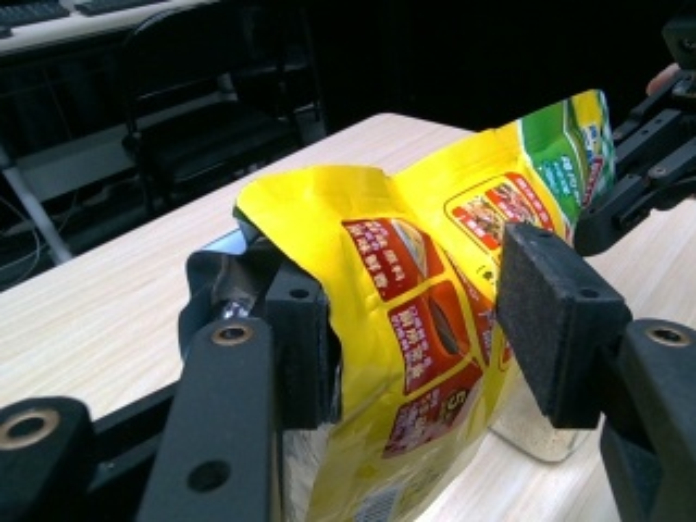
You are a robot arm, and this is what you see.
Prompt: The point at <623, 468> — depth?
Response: Maybe 7 centimetres.

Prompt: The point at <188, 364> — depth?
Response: Maybe 7 centimetres.

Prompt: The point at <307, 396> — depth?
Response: Maybe 8 centimetres.

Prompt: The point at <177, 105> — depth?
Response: Maybe 170 centimetres.

